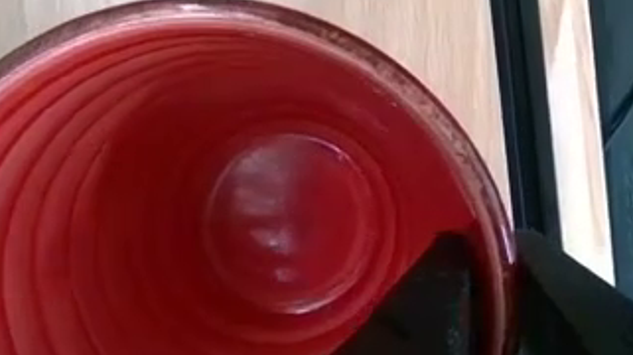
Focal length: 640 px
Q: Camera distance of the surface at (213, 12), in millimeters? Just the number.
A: 88
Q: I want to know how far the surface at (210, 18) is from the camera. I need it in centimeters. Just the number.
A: 9
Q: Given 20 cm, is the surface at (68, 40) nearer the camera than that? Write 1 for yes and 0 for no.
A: 1
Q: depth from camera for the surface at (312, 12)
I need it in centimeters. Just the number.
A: 19
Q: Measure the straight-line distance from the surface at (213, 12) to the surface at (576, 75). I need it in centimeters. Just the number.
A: 18
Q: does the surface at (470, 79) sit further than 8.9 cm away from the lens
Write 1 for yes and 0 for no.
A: 1
